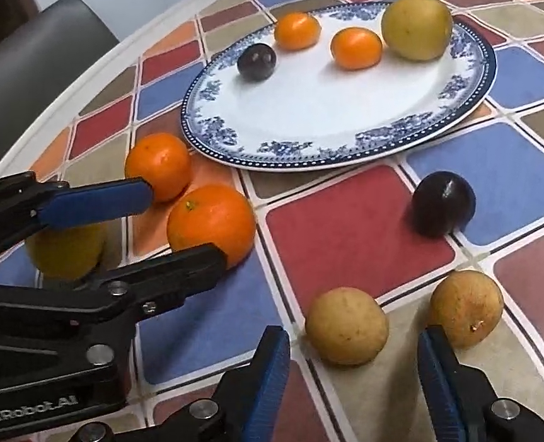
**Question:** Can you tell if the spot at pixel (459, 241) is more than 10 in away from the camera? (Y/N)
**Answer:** N

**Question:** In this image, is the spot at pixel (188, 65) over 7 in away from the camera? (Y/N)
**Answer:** Y

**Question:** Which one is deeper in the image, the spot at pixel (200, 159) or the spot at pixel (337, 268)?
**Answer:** the spot at pixel (200, 159)

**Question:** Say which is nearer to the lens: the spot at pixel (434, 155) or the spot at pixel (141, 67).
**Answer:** the spot at pixel (434, 155)

